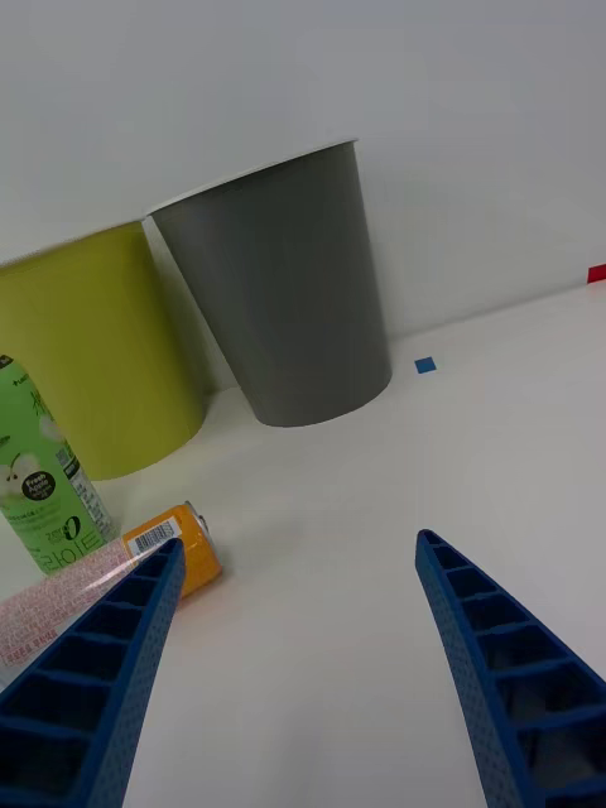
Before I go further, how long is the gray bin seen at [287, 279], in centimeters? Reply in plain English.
From one end to the other, the gray bin seen at [287, 279] is roughly 22.6 centimeters.
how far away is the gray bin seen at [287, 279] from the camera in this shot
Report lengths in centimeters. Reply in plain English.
Relative to the camera, the gray bin seen at [287, 279] sits at a depth of 41.6 centimeters.
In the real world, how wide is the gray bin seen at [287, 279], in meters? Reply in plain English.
The gray bin seen at [287, 279] is roughly 0.161 meters across.
